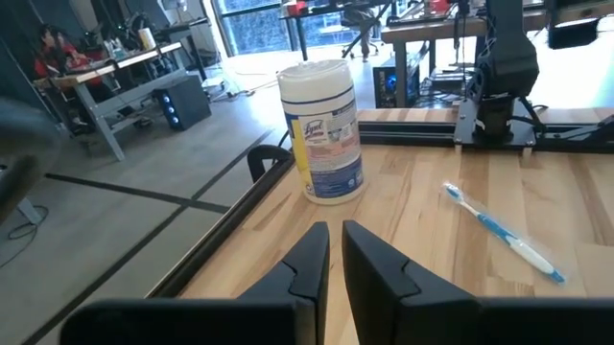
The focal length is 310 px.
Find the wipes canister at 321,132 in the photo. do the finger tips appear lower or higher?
lower

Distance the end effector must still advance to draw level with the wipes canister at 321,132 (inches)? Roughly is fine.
approx. 13 inches

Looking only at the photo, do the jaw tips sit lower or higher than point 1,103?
lower

